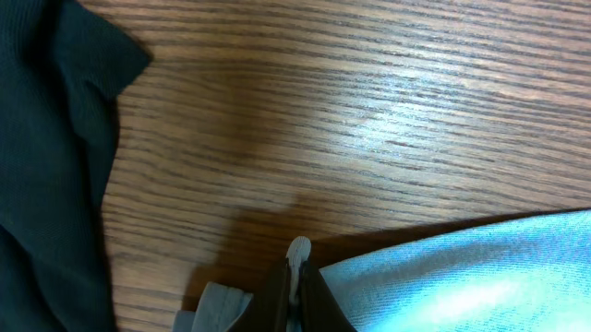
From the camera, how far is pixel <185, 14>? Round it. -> 11 cm
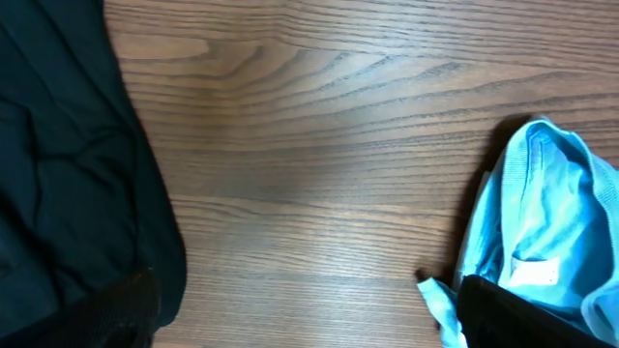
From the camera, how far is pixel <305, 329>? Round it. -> 31 cm
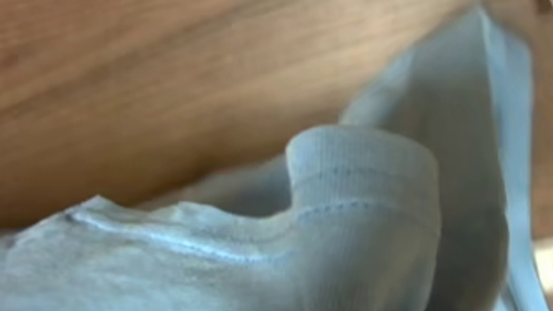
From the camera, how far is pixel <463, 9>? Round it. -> 25 cm
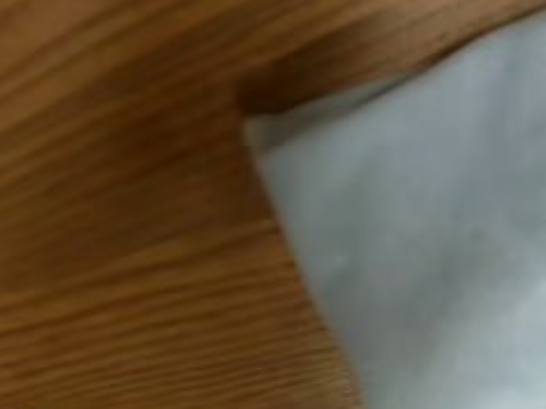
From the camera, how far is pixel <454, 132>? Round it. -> 25 cm
